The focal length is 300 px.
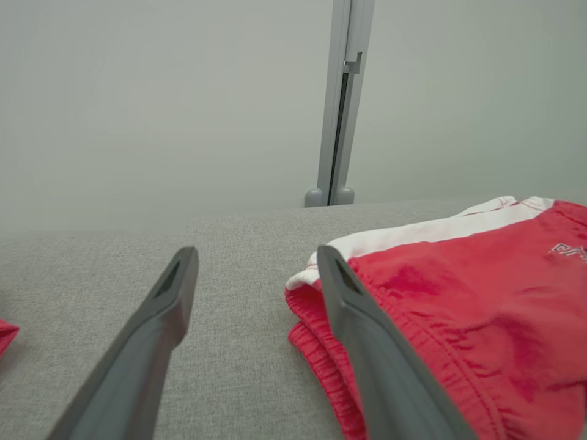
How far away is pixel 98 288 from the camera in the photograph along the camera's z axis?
21.2cm

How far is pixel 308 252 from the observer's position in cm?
25.9

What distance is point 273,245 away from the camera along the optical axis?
0.269 m

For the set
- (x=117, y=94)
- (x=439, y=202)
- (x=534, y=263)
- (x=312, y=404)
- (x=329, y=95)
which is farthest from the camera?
(x=329, y=95)

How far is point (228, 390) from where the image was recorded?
5.87 inches

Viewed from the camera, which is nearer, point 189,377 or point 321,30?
point 189,377

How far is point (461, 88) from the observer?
2.062ft

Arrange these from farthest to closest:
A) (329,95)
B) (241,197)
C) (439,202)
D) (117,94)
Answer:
(241,197) → (329,95) → (117,94) → (439,202)

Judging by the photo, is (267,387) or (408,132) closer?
(267,387)

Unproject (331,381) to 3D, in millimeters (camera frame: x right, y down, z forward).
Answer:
(18, 75, 138)

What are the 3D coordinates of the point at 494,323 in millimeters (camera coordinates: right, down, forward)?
(86, 44, 132)

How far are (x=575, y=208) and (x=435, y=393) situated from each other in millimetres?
349

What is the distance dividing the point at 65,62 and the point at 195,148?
0.821 ft

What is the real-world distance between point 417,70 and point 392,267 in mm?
545

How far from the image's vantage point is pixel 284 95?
568mm

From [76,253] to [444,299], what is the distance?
29.5 centimetres

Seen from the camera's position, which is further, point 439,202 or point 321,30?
point 321,30

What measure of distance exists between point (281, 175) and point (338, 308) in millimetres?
579

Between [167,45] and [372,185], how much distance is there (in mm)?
493

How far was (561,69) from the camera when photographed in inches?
25.46

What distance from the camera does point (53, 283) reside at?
0.215 meters

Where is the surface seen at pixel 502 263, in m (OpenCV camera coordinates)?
(0.162, 0.034, 0.244)

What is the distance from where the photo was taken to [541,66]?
636 millimetres
